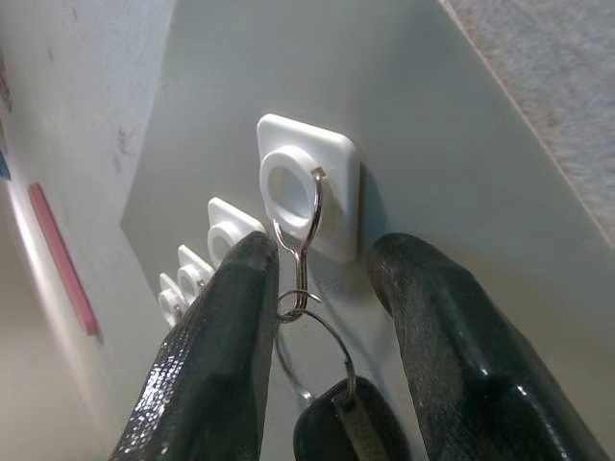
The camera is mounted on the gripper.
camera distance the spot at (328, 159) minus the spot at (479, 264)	20 millimeters
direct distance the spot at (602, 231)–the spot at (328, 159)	65 millimeters
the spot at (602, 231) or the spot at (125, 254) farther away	The spot at (125, 254)
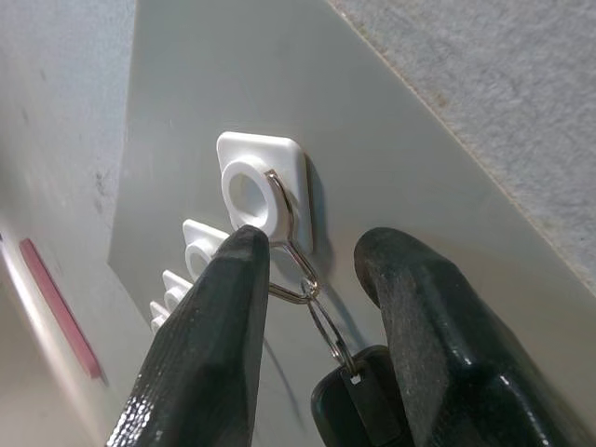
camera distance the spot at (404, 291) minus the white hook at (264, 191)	-44 millimeters
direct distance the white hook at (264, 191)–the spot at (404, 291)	60 millimeters
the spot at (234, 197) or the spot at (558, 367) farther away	The spot at (234, 197)
